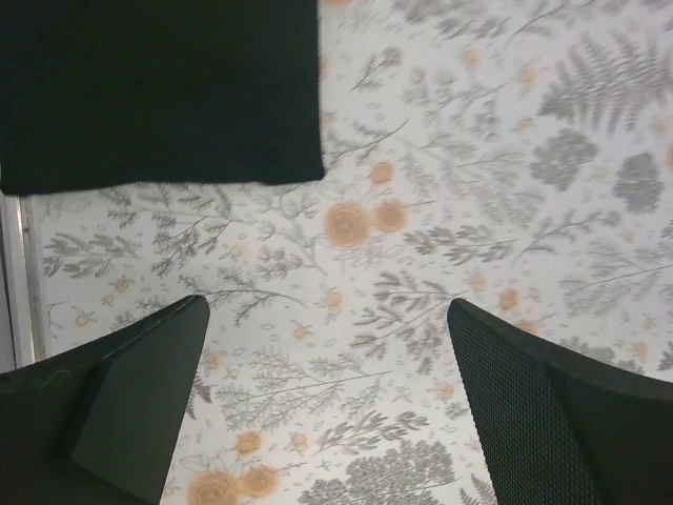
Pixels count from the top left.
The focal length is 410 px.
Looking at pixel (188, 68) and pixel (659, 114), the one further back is pixel (659, 114).
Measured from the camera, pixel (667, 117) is 40.6 centimetres away.
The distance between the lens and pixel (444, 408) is 39.1 centimetres.
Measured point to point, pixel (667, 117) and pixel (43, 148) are 56.4 centimetres apart.
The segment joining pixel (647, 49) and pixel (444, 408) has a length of 39.8 centimetres.
